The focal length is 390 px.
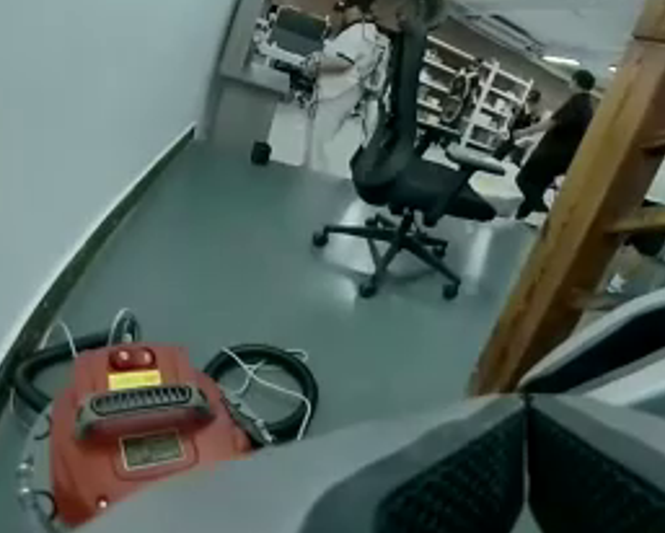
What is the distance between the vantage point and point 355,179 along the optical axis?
152.6 cm

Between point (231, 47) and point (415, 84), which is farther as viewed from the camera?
point (231, 47)

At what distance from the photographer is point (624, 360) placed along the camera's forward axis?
0.143 m

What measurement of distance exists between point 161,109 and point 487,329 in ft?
5.431

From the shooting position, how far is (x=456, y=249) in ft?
7.124

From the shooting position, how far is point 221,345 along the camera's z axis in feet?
3.883

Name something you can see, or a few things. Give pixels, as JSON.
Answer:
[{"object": "vacuum", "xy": [130, 425]}]

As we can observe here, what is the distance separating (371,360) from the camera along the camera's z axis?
1.259 metres

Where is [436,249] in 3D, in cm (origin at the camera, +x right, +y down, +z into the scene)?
(51.1, -8.0, 197.1)

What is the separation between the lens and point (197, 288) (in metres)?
1.370

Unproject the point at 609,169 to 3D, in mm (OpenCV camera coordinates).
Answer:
(599, -213, 700)

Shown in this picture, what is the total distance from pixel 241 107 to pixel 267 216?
0.959 meters

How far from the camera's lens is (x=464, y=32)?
472.0 centimetres

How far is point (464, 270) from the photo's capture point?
1952 millimetres

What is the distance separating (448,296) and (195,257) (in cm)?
100.3

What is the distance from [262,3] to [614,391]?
2.668 meters

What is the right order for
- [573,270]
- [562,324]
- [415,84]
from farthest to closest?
[415,84] > [562,324] > [573,270]

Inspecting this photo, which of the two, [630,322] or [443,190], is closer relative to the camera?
[630,322]
